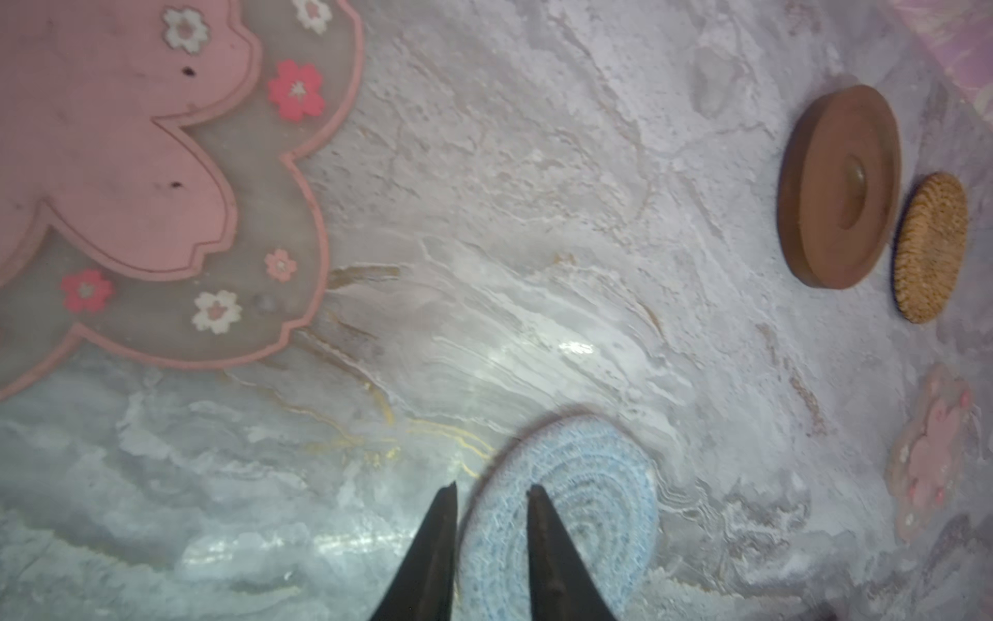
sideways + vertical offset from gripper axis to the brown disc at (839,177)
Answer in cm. 20.9 centimetres right / 5.8 centimetres up
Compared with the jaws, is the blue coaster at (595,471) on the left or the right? right
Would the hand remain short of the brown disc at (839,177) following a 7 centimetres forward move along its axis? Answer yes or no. yes
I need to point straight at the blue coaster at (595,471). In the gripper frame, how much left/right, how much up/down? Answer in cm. 4.8 centimetres right / 4.8 centimetres down
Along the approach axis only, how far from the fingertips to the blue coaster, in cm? 4.9 centimetres
